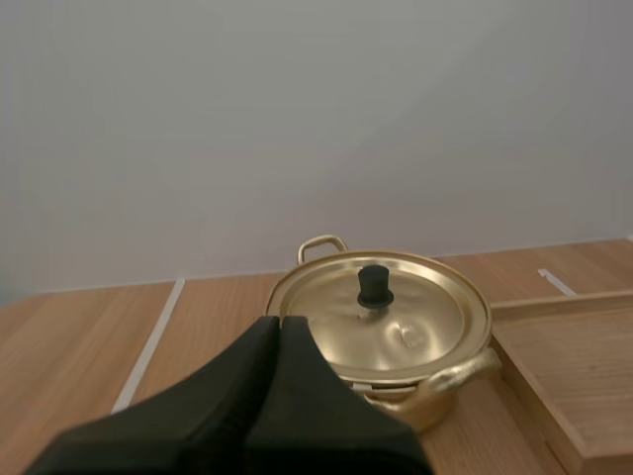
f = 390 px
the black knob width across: 0.020 metres
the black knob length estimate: 0.033 metres
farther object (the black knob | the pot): the black knob
